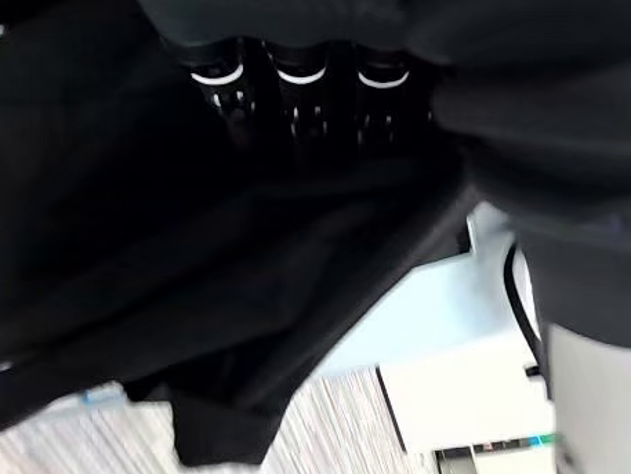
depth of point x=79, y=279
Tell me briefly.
In camera coordinates, point x=79, y=279 has a depth of 13.4 centimetres.
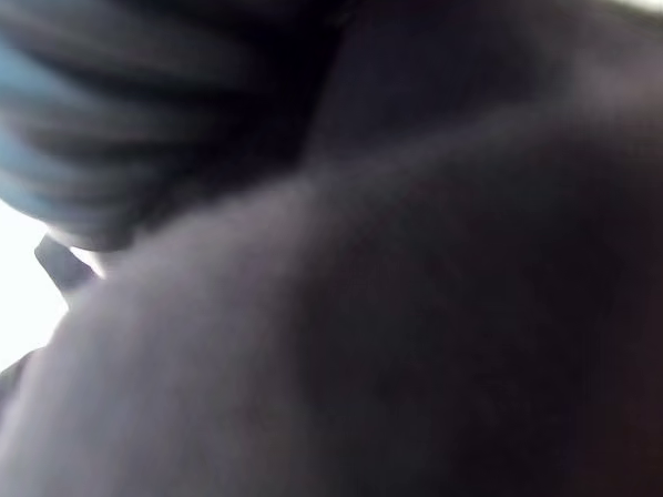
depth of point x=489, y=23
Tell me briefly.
In camera coordinates, point x=489, y=23 has a depth of 7.2 centimetres.
